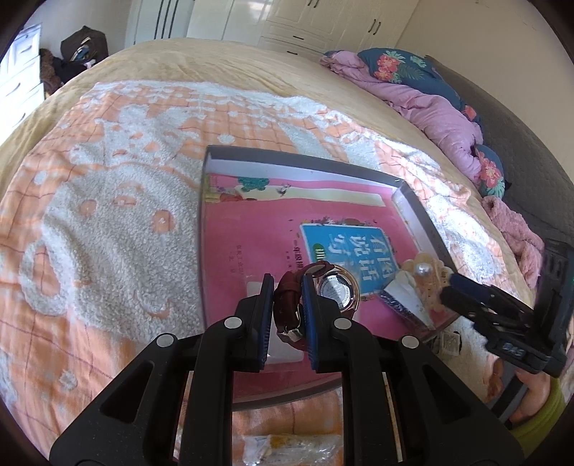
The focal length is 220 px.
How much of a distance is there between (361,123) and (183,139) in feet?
1.60

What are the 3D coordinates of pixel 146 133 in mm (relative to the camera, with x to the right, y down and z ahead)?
(-193, -131, 237)

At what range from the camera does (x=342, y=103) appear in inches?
25.67

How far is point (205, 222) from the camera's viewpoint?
189mm

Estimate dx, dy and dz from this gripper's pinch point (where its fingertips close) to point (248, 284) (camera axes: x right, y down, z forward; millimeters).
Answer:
(-29, 8, 35)

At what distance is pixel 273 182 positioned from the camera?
0.835ft

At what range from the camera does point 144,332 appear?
119 millimetres

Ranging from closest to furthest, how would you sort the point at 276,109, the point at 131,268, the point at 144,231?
the point at 131,268, the point at 144,231, the point at 276,109

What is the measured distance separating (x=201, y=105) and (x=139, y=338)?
1.195 ft

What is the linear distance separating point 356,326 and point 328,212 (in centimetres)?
19.0

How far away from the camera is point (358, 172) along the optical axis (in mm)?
286

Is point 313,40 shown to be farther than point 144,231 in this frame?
Yes

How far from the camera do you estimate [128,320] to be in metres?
0.12

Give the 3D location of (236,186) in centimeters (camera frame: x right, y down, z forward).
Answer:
(-5.4, -4.6, 23.3)

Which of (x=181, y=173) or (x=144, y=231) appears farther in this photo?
(x=181, y=173)

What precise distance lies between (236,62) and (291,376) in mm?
885

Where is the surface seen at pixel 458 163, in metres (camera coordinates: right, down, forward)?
(0.830, -0.313, 0.795)

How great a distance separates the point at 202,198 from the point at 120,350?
13.6cm

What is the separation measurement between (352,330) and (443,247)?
271 millimetres

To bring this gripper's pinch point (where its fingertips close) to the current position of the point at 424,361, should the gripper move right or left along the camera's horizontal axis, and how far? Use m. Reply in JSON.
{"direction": "right", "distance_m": 0.045}

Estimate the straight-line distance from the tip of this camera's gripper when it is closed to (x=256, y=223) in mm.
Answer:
94

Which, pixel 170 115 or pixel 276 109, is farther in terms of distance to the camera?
pixel 276 109

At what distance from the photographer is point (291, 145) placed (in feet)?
1.08

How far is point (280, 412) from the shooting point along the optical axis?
0.386 ft

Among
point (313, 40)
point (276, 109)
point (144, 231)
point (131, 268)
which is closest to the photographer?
point (131, 268)

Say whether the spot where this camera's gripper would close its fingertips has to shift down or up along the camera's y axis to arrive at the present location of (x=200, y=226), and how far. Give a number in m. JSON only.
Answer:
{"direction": "up", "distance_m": 0.037}

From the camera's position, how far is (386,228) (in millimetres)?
280
